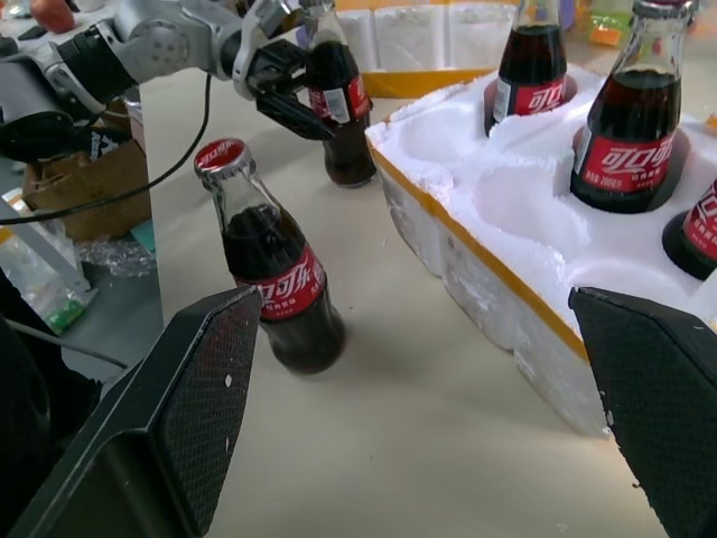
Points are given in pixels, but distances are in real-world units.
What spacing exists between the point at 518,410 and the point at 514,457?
28mm

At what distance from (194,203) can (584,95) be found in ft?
1.23

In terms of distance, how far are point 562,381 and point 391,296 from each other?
0.14 metres

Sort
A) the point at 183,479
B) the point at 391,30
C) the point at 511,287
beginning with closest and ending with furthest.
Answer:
the point at 183,479, the point at 511,287, the point at 391,30

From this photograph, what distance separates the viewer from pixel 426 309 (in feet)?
1.08

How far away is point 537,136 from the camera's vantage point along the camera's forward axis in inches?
11.58

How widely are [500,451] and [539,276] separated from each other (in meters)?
0.11

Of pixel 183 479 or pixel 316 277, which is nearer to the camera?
pixel 183 479

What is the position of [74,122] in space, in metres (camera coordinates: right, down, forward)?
(-0.249, -0.129, 0.389)

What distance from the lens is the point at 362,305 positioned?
34.3cm

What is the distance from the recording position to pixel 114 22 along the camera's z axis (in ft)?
1.23

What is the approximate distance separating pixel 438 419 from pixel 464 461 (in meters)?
0.03

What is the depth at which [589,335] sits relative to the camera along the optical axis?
0.09 m

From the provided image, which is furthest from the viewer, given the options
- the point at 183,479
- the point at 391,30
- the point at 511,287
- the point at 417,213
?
the point at 391,30

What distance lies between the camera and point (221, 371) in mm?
75

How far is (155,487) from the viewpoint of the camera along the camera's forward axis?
6.0cm

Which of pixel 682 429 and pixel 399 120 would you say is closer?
pixel 682 429

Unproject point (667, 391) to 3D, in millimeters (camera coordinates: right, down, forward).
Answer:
(48, 19, 68)

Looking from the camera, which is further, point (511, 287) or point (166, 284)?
point (166, 284)

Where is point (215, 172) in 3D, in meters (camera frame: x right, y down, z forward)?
(-0.066, -0.045, 0.209)

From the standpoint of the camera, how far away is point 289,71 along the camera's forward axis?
367mm

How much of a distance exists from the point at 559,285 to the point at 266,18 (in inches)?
11.74

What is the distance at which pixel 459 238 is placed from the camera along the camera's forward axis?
263mm
